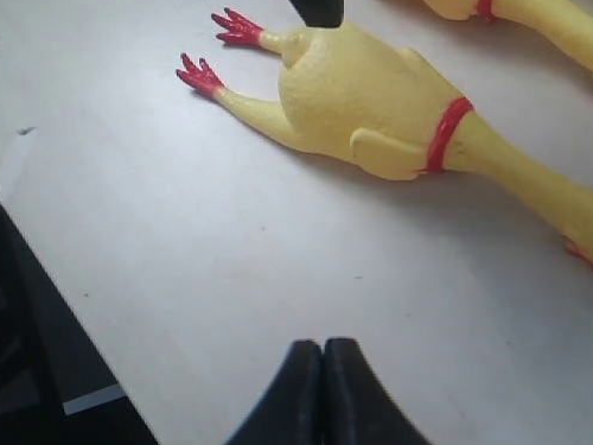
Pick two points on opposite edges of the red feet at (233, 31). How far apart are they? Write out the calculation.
Actual size ~ 2.4 cm
Edges: (227, 42), (242, 17)
Apparent size = sqrt((242 - 227)**2 + (42 - 17)**2) = 29 px
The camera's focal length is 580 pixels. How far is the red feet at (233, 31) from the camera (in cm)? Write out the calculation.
Distance from the camera = focal length * actual size / apparent size = 580 * 2.4 / 29 = 48.0 cm
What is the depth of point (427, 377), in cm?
35.4
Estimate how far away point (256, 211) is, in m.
0.41
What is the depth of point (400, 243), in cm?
38.6
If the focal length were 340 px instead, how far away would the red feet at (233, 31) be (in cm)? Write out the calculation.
Distance from the camera = focal length * actual size / apparent size = 340 * 2.4 / 29 = 28.1 cm
